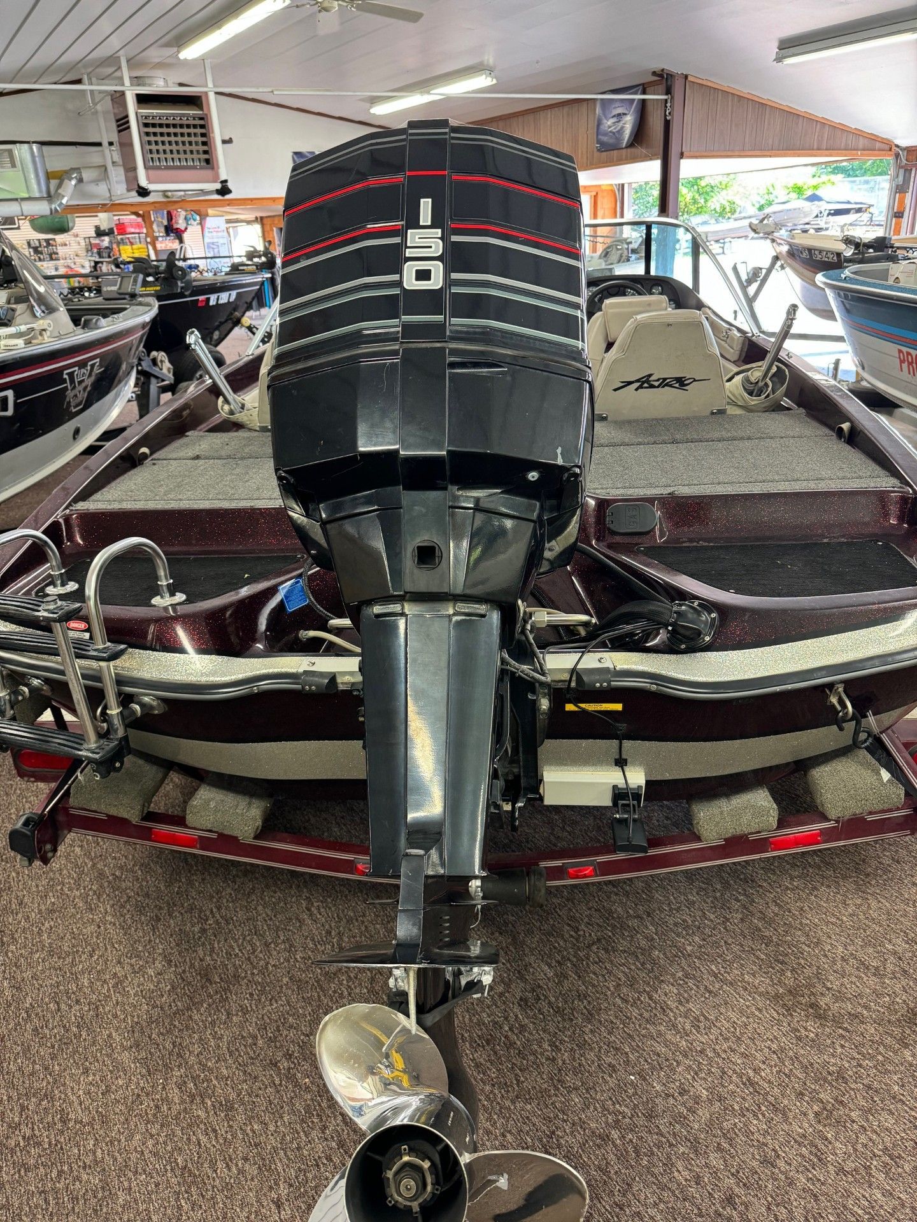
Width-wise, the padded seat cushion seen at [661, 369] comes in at 0.38 m.
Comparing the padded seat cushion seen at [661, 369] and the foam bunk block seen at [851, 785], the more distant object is the padded seat cushion.
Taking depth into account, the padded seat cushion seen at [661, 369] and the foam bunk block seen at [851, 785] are 1.38 m apart.
